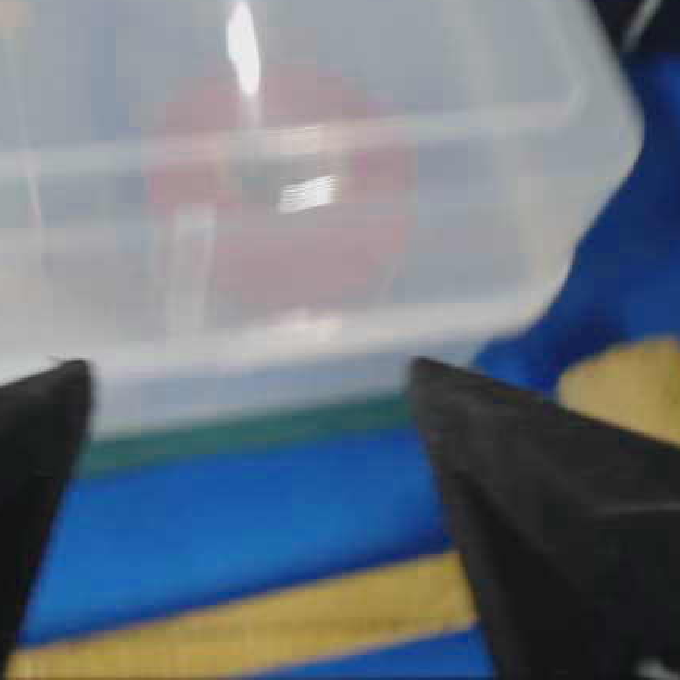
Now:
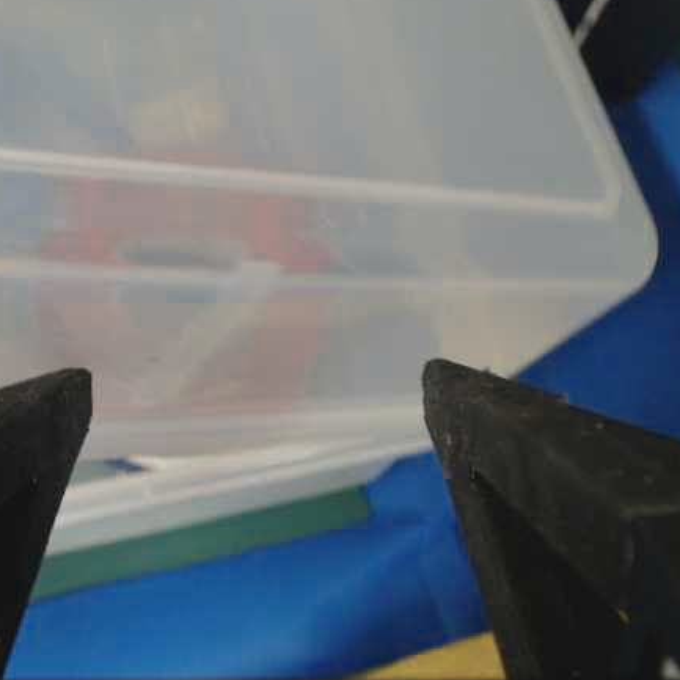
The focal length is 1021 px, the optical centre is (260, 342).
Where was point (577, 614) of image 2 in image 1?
on the gripper
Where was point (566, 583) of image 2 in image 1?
on the gripper
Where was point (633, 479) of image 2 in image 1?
on the gripper
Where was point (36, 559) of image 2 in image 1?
on the gripper
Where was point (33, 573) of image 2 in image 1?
on the gripper
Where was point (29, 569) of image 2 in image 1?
on the gripper
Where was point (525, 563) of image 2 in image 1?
on the gripper
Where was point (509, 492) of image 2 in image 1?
on the gripper
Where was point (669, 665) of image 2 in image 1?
on the gripper
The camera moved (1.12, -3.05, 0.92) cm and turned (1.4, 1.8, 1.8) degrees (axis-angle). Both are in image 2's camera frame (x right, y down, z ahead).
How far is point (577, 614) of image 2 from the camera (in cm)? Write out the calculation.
In image 1: it moves with the camera, so can't triangulate
Estimated depth ≈ 11.9 cm
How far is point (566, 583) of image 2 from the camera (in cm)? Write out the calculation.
In image 1: it moves with the camera, so can't triangulate
Estimated depth ≈ 12.2 cm
